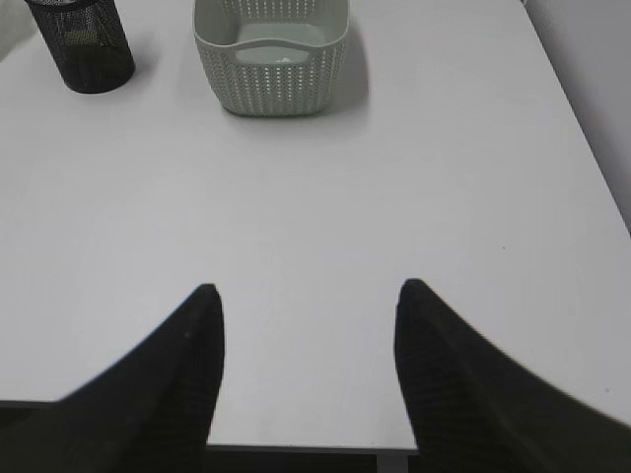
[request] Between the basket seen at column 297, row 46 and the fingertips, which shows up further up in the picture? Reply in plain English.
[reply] The basket seen at column 297, row 46 is further up in the picture.
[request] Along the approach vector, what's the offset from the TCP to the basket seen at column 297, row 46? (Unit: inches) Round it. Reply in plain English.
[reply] Depth-wise, along the approach, the basket seen at column 297, row 46 lies in front of the fingers by 14 in.
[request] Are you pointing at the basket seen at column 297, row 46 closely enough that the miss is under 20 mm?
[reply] nope
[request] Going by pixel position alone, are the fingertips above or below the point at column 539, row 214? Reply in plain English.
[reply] In the 2D image, the fingertips are below the point at column 539, row 214.
